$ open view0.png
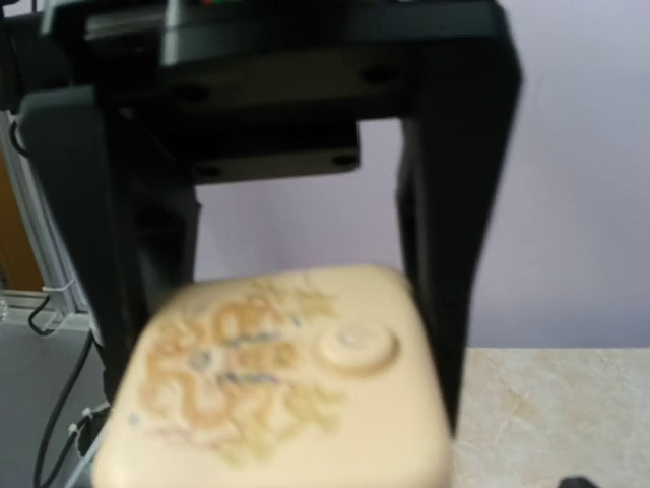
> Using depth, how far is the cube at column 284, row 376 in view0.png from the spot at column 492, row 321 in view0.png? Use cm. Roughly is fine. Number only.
59
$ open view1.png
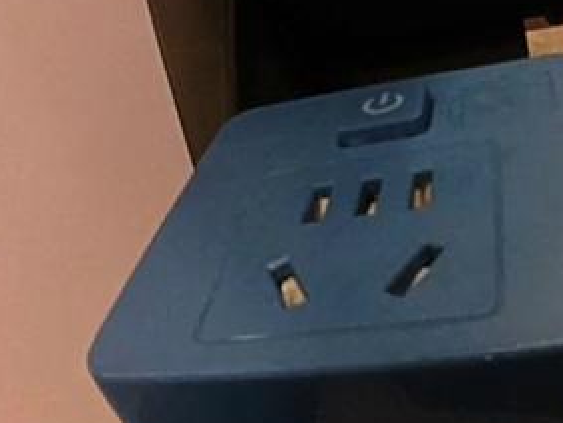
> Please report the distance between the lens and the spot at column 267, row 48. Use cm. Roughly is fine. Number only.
14
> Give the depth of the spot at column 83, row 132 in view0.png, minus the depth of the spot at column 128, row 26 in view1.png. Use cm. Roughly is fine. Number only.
-85
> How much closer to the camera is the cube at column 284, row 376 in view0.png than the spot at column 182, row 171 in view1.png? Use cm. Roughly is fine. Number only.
86
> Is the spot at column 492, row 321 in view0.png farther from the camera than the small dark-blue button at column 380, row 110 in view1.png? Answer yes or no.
Yes.
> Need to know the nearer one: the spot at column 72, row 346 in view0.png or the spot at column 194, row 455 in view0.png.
spot at column 194, row 455 in view0.png
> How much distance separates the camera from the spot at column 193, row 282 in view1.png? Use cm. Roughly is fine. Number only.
8
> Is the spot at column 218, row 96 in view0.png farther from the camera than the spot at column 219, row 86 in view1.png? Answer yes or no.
No.
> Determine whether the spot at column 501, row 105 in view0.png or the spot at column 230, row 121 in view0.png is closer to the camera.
spot at column 501, row 105 in view0.png
